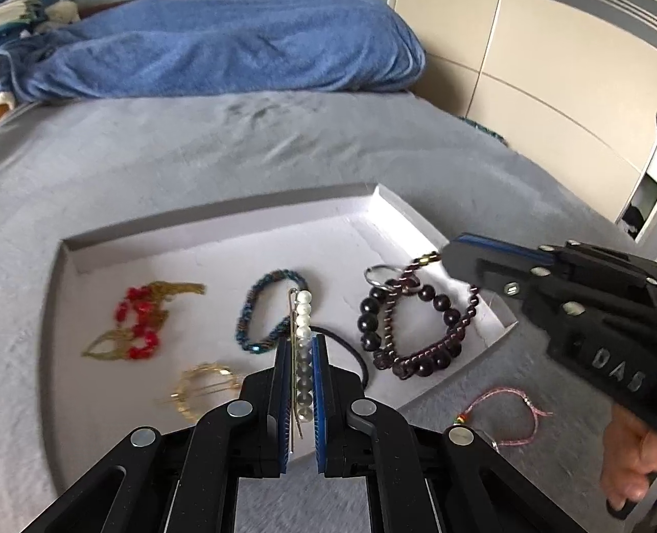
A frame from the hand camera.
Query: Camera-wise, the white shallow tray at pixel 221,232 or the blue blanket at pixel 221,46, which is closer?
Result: The white shallow tray
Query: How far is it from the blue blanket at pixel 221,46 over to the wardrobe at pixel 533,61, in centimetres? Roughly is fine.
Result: Around 124 centimetres
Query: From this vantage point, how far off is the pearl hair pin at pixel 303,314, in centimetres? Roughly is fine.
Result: Around 13 centimetres
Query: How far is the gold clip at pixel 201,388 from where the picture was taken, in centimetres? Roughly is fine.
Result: Around 16 centimetres
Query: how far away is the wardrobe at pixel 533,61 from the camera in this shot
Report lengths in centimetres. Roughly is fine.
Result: Around 92 centimetres
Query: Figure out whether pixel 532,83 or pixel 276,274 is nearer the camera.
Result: Pixel 276,274
